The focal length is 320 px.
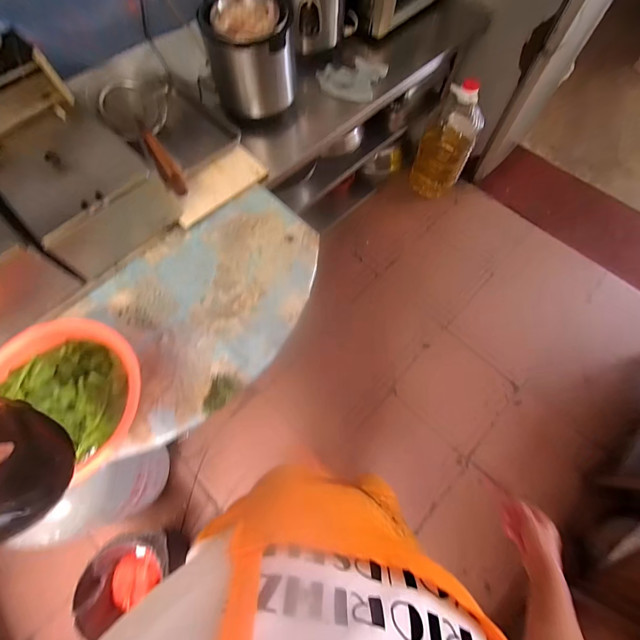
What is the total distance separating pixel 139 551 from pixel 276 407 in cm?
66.4

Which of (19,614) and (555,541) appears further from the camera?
(19,614)

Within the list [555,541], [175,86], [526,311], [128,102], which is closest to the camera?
[555,541]

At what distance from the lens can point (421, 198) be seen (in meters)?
1.892

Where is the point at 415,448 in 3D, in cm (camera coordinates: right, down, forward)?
(40.9, 54.9, 136.3)

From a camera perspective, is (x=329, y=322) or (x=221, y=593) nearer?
(x=221, y=593)

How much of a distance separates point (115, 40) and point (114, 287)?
2.489ft

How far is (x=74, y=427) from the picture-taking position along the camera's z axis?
661 mm

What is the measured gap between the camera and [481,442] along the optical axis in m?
1.379

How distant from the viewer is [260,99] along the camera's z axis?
41.21 inches

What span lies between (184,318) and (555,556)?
2.888 feet

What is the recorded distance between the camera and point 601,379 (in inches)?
59.49

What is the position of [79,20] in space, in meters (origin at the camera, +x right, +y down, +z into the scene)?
(-0.663, -0.827, 0.879)

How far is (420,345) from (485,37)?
4.661 ft

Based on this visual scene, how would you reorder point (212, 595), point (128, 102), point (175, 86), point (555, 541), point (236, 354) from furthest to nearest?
point (175, 86) > point (128, 102) > point (236, 354) > point (555, 541) > point (212, 595)

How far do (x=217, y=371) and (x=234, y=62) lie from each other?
35.34 inches

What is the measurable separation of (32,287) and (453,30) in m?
1.951

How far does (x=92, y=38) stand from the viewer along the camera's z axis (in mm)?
916

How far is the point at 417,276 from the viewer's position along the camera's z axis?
1645 mm

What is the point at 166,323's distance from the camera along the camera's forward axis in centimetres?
82.0

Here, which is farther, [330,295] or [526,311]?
[526,311]

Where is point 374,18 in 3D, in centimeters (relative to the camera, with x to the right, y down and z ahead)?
(21.0, -115.8, 122.3)

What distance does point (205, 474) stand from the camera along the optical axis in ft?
4.411
